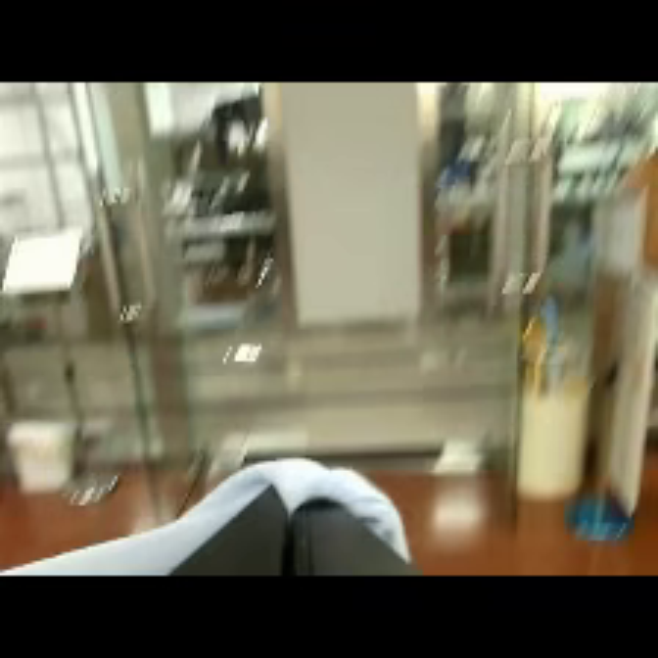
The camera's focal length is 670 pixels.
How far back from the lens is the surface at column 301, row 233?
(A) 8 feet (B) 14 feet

A

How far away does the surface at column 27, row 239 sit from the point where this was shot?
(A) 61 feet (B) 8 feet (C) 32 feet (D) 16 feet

B

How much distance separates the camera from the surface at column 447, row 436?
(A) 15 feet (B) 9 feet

B

